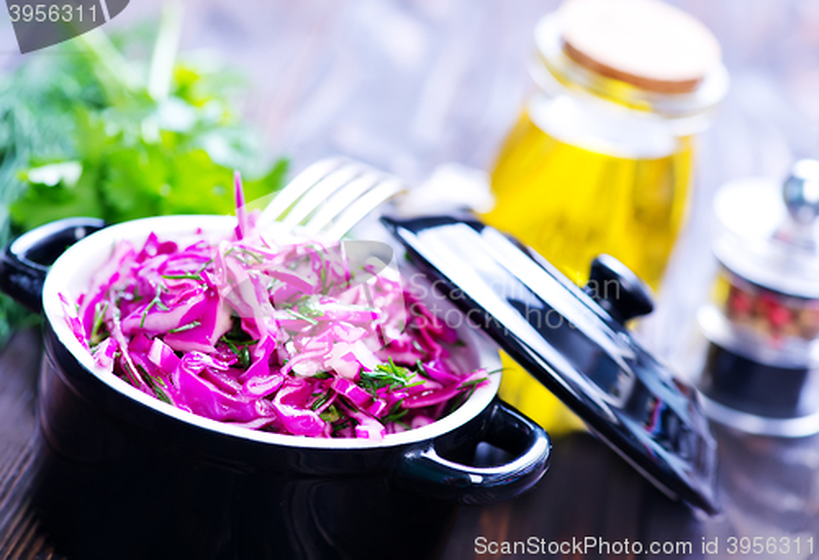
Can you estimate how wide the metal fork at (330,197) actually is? The metal fork at (330,197) is roughly 2 cm across.
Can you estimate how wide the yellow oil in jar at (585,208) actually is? The yellow oil in jar at (585,208) is roughly 6 cm across.
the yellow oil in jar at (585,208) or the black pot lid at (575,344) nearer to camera Of the two, the yellow oil in jar at (585,208) and the black pot lid at (575,344), the one nearest the camera is the black pot lid.
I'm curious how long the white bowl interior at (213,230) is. The real-world length of the white bowl interior at (213,230) comes to approximately 10 cm.
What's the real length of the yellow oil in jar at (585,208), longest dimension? Physically, the yellow oil in jar at (585,208) is about 9 cm in length.
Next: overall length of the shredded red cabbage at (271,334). The actual length of the shredded red cabbage at (271,334) is close to 10 cm.
